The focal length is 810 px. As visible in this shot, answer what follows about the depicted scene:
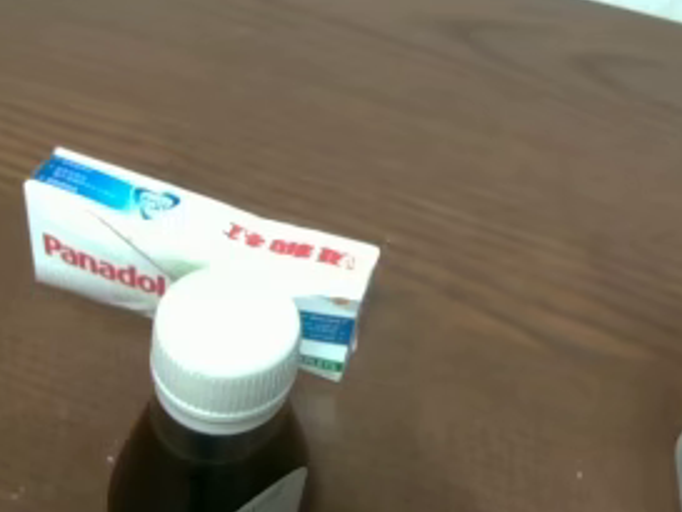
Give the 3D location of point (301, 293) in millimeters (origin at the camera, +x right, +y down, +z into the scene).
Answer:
(-13, 12, 265)

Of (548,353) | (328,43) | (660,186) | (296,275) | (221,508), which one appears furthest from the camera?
(328,43)

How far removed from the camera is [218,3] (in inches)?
19.31

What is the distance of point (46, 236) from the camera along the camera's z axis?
0.288 m

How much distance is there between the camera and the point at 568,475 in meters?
0.287

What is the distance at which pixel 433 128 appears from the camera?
430 mm

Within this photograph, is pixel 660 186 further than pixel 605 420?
Yes

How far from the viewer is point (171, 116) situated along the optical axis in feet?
1.315

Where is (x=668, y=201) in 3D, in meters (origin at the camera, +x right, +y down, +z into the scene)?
(0.166, -0.028, 0.416)

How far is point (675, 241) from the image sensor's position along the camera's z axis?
39.3 centimetres

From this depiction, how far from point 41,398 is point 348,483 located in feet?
0.354

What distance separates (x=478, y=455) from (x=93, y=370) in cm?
13.8

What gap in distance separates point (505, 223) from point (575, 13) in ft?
0.817

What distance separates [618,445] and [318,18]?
1.031 feet

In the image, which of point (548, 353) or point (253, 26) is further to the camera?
point (253, 26)

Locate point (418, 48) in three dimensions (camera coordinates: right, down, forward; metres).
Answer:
(0.047, -0.126, 0.490)

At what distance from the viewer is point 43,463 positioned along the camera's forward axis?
257 millimetres

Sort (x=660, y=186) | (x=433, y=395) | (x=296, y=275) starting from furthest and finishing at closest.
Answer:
1. (x=660, y=186)
2. (x=433, y=395)
3. (x=296, y=275)

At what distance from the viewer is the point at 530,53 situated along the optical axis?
0.507 m

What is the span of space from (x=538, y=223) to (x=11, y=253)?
9.23 inches

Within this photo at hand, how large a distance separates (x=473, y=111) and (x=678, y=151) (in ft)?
0.379

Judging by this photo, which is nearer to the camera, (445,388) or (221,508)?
(221,508)

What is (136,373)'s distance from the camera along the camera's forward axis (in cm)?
28.8
